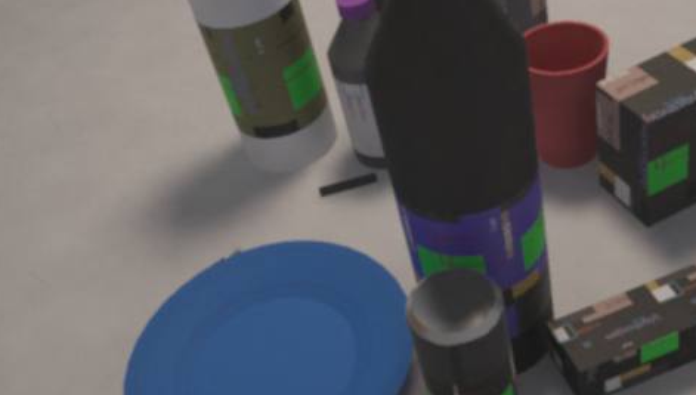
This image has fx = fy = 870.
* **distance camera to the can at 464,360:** 45.6 centimetres
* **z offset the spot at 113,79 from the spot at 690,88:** 38.9 centimetres
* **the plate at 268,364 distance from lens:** 62.8 centimetres
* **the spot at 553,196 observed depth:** 69.4 centimetres
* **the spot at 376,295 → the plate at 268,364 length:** 9.3 centimetres
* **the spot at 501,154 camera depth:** 45.6 centimetres
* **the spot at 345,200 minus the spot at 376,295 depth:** 10.7 centimetres
